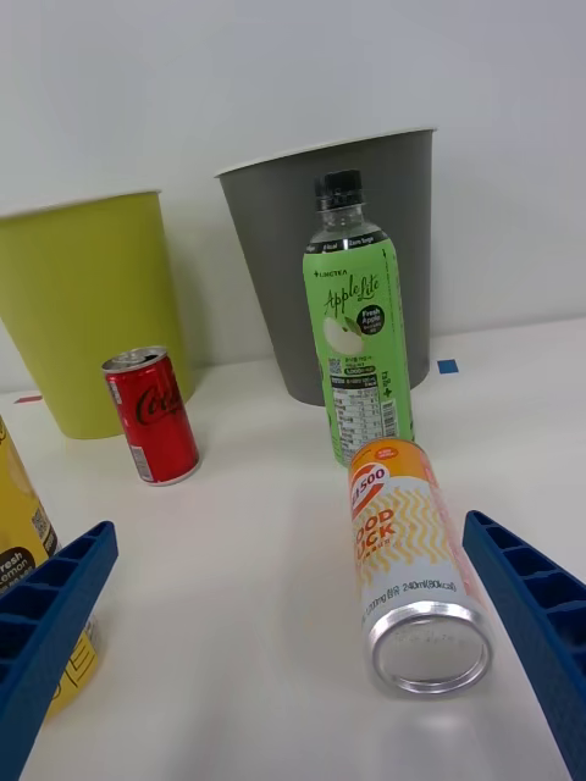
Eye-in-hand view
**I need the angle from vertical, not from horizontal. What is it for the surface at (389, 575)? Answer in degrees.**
65

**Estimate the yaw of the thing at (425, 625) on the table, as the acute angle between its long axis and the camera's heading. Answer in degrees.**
7

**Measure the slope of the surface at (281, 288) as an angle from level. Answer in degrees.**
85

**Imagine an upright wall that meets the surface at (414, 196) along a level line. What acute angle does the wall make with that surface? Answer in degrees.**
7

